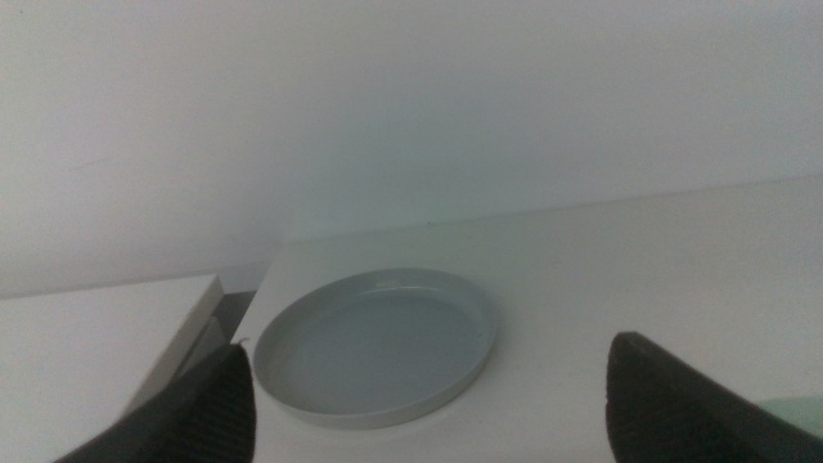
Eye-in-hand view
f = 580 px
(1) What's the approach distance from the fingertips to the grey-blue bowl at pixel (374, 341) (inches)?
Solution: 12.6 inches.
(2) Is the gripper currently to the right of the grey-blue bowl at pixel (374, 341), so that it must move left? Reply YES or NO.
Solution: YES.
